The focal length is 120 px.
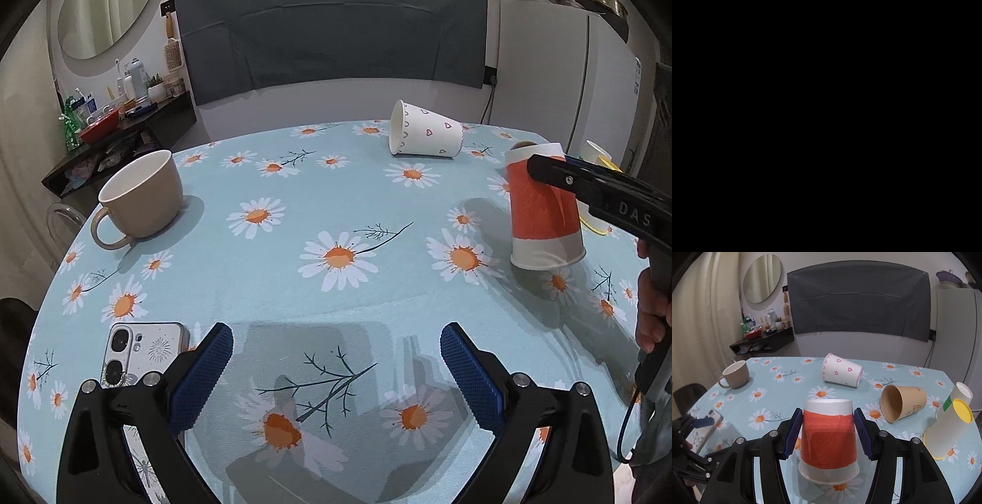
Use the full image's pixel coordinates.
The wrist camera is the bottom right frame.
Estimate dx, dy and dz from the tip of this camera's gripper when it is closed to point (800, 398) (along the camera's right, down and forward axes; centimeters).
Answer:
(-6.3, 0.5, 14.7)

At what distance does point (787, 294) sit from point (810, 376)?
91.4cm

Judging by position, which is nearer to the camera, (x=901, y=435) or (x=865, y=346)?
(x=901, y=435)

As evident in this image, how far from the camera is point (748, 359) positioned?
565mm

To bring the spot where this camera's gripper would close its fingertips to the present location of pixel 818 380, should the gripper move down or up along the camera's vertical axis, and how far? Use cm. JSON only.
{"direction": "up", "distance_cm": 3.9}

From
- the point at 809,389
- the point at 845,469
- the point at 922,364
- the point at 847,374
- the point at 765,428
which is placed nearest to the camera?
the point at 845,469

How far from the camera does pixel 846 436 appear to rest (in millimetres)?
102

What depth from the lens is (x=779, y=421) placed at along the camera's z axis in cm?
22.1

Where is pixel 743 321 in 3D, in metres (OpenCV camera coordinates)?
(-0.912, -0.662, 0.963)

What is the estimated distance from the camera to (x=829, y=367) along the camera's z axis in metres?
0.280

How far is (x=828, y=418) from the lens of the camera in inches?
4.19

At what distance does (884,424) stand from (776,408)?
231 millimetres

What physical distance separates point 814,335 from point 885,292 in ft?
2.210

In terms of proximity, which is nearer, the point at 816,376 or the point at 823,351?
the point at 816,376

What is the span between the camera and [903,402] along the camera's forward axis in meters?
0.157

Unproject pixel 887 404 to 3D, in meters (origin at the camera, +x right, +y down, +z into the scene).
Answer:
(0.127, 0.049, 0.223)

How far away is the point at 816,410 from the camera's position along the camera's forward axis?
11.2cm

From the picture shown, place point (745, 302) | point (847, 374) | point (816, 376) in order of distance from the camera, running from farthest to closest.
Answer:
point (745, 302) → point (816, 376) → point (847, 374)

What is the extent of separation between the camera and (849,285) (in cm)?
64.1

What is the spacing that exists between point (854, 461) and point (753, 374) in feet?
1.502

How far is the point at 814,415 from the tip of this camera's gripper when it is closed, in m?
0.023

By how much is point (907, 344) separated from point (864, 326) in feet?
1.236

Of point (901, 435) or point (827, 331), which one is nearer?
point (901, 435)

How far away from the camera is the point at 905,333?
2.311 feet

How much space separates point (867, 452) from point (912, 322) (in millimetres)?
966

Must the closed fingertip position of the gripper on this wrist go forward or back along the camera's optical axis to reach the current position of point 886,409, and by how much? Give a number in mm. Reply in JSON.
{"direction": "forward", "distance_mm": 89}

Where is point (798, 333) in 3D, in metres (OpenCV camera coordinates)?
(-0.257, -0.432, 0.996)
